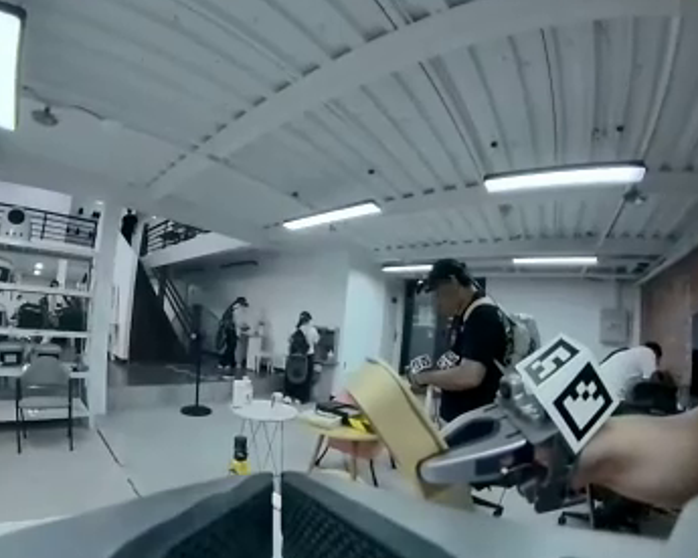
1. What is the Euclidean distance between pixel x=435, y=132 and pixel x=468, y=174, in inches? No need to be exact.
~30 inches
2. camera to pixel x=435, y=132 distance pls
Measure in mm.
Close to 2427 millimetres.
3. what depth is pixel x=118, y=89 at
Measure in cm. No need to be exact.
About 166 centimetres from the camera.
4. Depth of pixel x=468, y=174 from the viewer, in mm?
Approximately 3017 millimetres.
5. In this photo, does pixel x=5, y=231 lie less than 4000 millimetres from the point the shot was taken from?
Yes.
